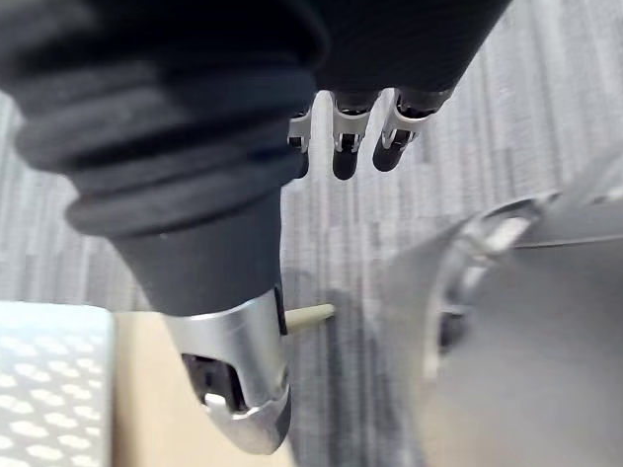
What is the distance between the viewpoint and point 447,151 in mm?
580

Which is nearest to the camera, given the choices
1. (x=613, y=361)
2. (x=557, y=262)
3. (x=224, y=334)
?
(x=224, y=334)

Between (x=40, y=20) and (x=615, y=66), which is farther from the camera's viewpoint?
(x=615, y=66)

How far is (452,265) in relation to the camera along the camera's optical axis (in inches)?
7.62

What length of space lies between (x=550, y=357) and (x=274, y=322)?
0.400 ft

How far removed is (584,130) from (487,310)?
573 millimetres

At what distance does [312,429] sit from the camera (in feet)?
1.81

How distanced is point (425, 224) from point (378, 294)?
0.16 meters

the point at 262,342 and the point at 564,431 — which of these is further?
the point at 564,431

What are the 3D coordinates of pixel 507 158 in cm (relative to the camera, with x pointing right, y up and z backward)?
(34.9, 13.3, -55.1)

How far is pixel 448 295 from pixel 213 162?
0.584 feet

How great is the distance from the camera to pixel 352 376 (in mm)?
551

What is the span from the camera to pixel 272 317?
0.212ft

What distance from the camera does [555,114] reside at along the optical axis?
54.7 centimetres

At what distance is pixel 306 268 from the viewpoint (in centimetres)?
61.8

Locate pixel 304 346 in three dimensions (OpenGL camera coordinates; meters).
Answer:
(-0.014, -0.224, -0.586)

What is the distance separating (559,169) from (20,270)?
53.03 inches

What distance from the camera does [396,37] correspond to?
0.07 metres

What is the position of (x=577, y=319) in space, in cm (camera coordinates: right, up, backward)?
(10.2, -3.3, -11.6)

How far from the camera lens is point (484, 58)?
59.6cm

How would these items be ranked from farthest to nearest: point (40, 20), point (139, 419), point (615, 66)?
point (615, 66), point (139, 419), point (40, 20)

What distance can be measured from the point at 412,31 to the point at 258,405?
9.0 centimetres
